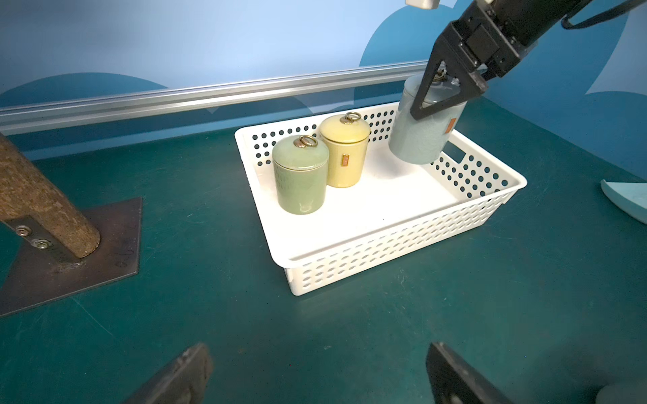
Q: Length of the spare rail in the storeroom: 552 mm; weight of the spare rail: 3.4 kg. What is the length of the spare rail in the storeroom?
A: The spare rail in the storeroom is 552 mm long.
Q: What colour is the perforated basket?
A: White
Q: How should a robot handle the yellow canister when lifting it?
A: Grip the body gently, keep upright
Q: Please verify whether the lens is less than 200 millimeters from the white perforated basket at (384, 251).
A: No.
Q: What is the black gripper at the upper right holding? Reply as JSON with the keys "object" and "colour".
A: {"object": "canister", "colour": "pale blue"}
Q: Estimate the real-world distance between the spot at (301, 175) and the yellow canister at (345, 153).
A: Approximately 87 millimeters.
